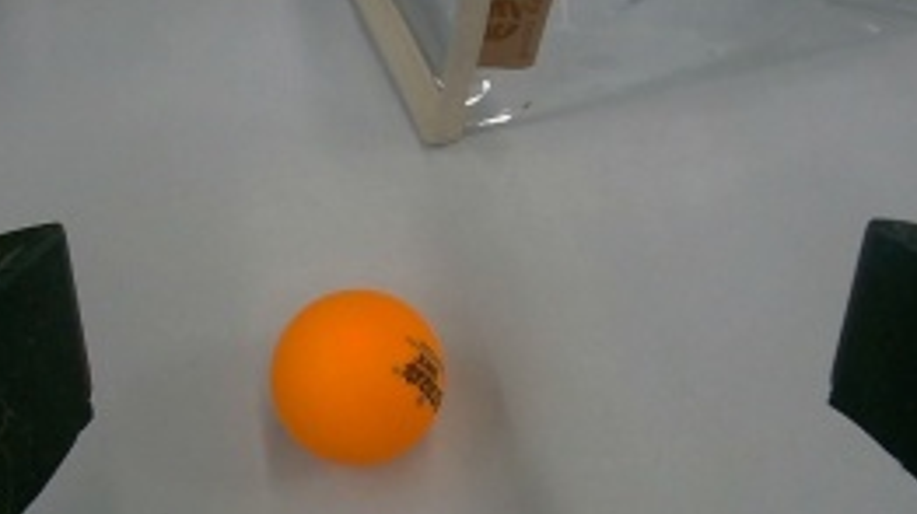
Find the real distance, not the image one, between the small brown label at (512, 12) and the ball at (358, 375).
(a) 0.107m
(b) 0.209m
(a) 0.107m
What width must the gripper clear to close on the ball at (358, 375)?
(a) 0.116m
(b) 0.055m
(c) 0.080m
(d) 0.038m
(d) 0.038m
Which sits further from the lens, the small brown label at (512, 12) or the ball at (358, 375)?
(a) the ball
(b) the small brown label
(b) the small brown label
